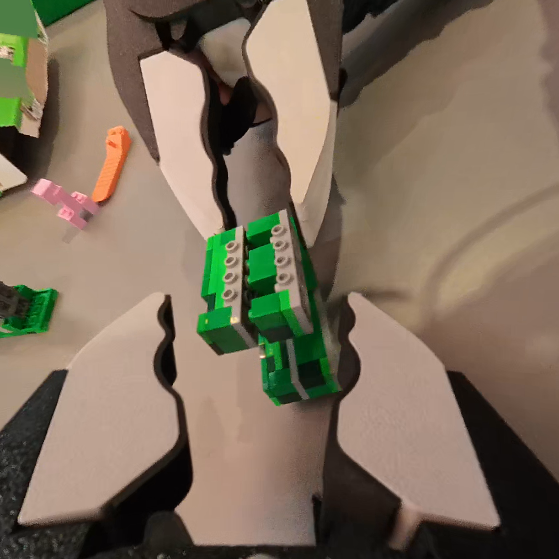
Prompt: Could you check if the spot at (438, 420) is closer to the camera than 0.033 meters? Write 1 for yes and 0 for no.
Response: 0

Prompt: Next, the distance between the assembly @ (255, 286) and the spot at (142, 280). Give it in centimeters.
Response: 14.0 centimeters.

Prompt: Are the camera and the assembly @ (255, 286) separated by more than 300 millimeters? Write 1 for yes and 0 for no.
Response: 0

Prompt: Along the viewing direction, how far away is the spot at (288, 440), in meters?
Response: 0.162 meters.

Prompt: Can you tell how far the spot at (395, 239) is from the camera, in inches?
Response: 7.8 inches.

